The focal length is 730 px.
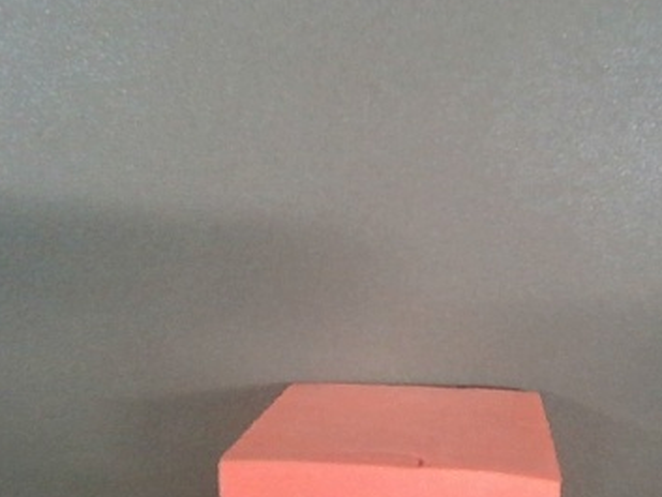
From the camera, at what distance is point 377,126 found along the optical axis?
0.580 ft

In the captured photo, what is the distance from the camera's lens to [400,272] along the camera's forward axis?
0.587ft

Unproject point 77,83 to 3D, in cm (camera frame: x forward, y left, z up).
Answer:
(18.3, 5.8, 3.8)

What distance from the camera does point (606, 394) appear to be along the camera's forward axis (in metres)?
0.176

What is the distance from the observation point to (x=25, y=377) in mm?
190

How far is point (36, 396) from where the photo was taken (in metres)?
0.191

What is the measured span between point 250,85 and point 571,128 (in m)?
0.077

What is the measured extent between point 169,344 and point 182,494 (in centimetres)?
3.9

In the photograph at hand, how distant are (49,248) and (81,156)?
24mm

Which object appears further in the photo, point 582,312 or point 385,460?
point 582,312

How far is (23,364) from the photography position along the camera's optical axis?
0.624 ft

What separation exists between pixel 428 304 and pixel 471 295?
11 millimetres

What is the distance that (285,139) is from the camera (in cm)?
17.9

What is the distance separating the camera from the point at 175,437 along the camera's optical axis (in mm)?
188

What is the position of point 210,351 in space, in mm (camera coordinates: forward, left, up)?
(185, 29, -26)

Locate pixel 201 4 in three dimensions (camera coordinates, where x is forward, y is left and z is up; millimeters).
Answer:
(179, 29, 56)

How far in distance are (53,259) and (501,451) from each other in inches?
4.63

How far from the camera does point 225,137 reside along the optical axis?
0.181 metres

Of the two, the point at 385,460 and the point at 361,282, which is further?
the point at 361,282

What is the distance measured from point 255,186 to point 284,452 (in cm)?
7.1
